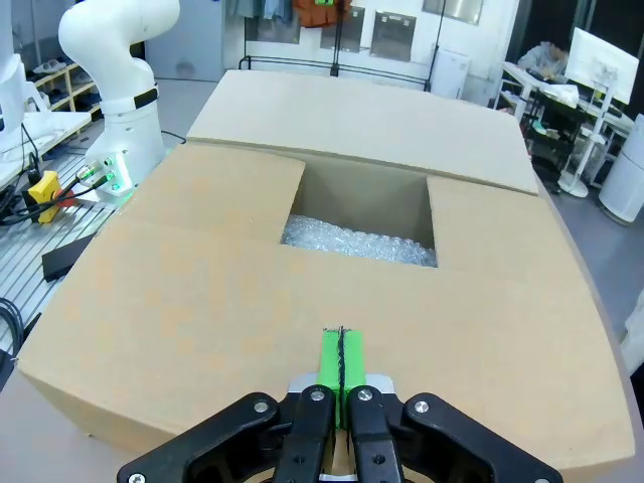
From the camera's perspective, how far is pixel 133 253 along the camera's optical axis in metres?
0.196

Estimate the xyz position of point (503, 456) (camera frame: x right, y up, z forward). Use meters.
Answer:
(0.045, -0.051, 0.073)

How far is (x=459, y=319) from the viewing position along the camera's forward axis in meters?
0.175

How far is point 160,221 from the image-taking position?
0.235 m

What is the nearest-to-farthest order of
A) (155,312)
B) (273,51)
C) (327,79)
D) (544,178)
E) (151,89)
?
(155,312), (327,79), (151,89), (544,178), (273,51)

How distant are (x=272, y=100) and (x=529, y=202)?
26.8 cm

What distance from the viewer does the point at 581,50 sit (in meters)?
1.900

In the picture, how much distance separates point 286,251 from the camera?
203mm

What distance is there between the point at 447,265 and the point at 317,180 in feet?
0.500

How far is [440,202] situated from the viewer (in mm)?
279

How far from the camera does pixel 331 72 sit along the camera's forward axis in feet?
11.655

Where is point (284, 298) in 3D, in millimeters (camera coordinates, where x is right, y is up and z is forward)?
(-19, -23, 177)

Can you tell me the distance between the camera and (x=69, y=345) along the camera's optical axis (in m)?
0.145

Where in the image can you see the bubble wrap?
(357, 242)

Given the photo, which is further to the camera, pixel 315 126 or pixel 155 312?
pixel 315 126

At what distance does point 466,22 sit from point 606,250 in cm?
261.8

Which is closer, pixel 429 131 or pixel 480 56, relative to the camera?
pixel 429 131

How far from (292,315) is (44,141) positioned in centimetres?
92.4
